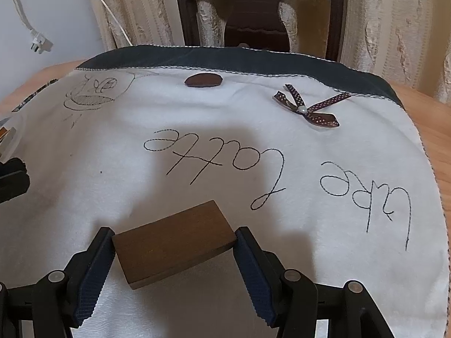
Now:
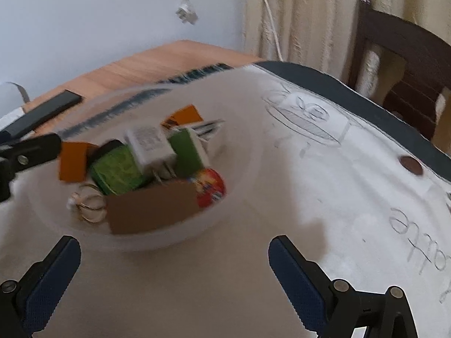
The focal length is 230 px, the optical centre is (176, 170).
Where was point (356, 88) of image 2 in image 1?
[197, 42]
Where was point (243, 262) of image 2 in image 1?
[6, 215]
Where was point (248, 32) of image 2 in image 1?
[102, 36]
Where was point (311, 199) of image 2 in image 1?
[61, 157]
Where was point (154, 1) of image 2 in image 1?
[9, 46]
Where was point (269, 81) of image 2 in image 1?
[80, 77]
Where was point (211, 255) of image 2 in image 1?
out of view
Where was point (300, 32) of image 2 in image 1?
[139, 16]
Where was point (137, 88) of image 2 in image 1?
out of view
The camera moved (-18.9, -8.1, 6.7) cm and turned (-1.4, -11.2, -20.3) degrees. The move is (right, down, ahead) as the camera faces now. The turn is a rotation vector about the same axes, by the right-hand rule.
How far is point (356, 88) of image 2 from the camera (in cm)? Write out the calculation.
Match in image 1: (197, 42)
Lens distortion: too large to triangulate
Depth ≈ 43.2 cm
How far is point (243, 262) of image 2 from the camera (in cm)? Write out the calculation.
Match in image 1: (6, 215)
Lens distortion: too large to triangulate
Depth ≈ 15.0 cm
